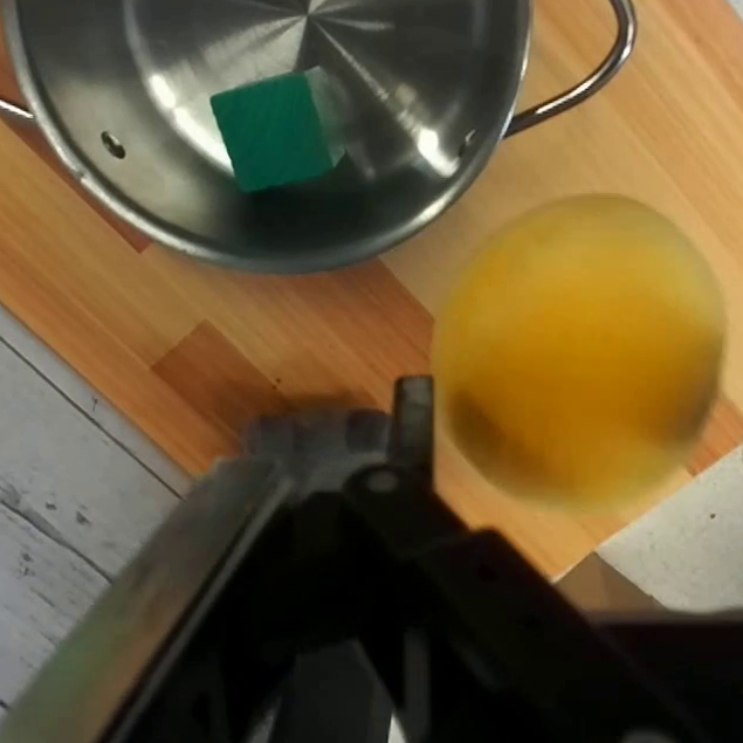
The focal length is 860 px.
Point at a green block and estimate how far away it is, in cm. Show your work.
Position in the image: (276, 133)
Endpoints: (265, 78), (291, 184)
Apparent span = sqrt((291 - 265)**2 + (184 - 78)**2) = 109 px
True span ~ 3.1 cm
Depth = focal length * true span / apparent span = 860 * 3.1 / 109 = 24.5 cm
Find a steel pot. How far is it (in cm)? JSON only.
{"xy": [270, 228], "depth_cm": 25.4}
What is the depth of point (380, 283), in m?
0.308
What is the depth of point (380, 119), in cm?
27.5
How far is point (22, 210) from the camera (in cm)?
29.4
